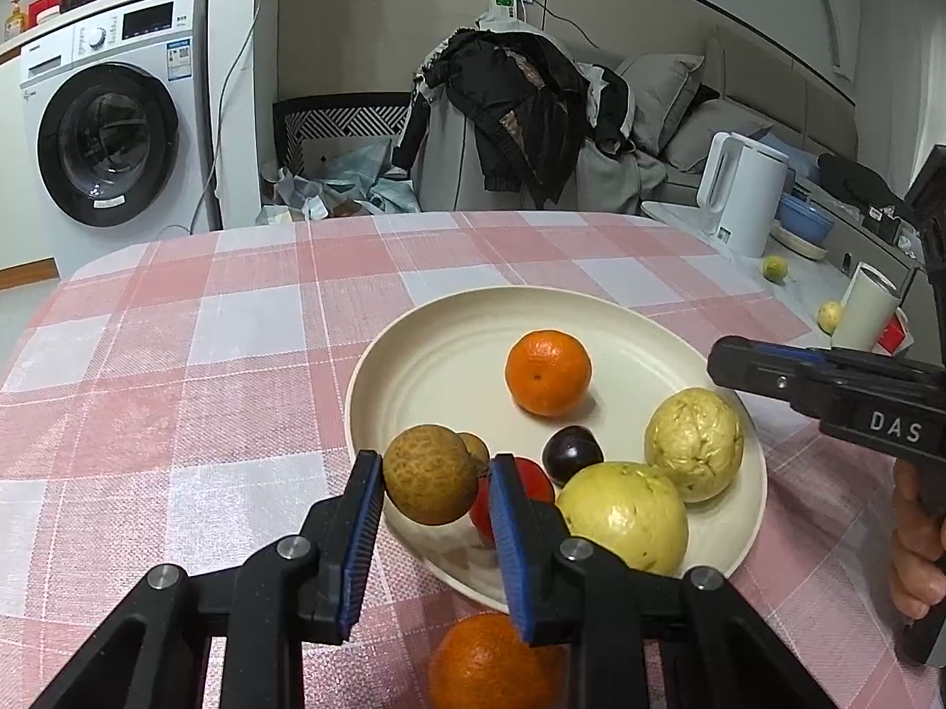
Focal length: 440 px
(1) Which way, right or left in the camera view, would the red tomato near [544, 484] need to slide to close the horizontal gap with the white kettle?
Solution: right
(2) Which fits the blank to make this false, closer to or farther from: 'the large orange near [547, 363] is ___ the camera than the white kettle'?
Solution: farther from
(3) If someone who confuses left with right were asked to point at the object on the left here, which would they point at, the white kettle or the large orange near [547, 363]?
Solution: the white kettle
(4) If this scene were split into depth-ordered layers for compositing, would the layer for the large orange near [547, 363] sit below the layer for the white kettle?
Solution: no
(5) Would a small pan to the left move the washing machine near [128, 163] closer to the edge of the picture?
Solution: no
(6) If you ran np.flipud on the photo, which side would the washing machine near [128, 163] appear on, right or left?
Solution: left
